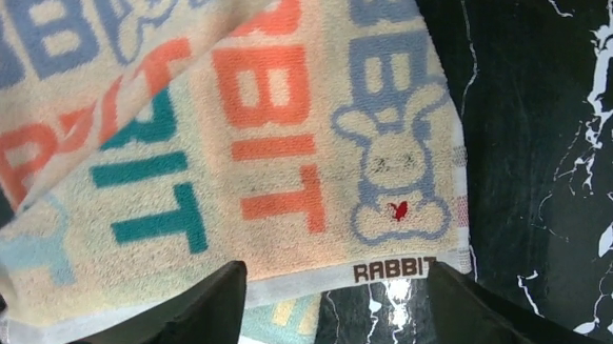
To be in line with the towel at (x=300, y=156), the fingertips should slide seventeen millimetres to the left.
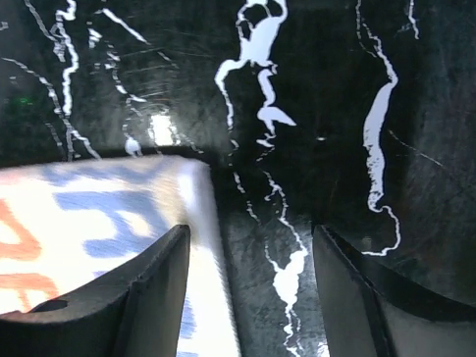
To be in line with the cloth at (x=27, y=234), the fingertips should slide ninety-seven millimetres to the left.
